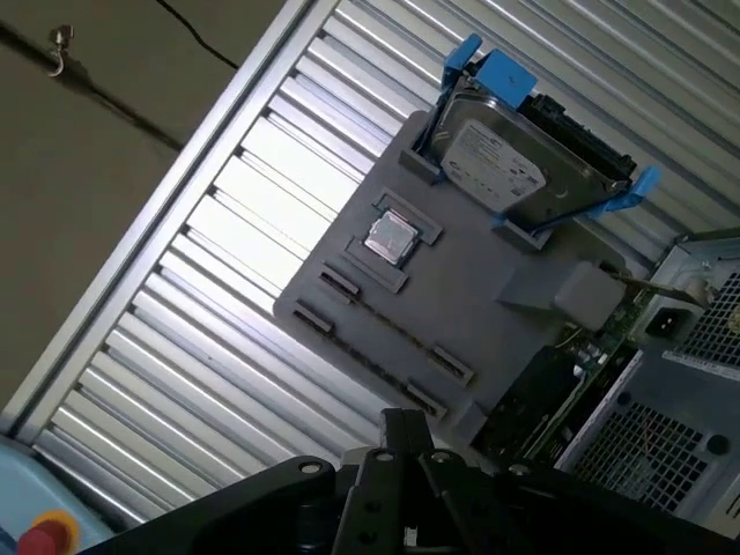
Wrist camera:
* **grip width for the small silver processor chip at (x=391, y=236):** 35 millimeters.
